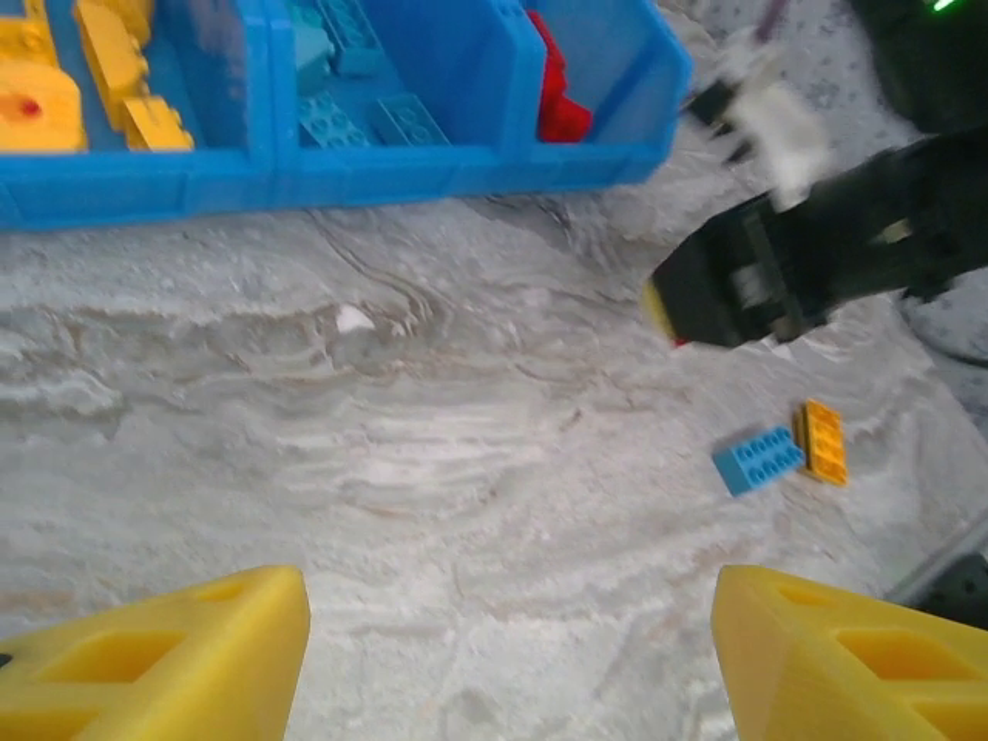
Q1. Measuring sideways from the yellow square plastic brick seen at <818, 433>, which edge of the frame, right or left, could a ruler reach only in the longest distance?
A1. Left.

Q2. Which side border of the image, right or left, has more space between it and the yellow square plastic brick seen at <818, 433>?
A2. Left.

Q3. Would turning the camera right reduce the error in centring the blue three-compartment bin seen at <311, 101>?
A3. No.

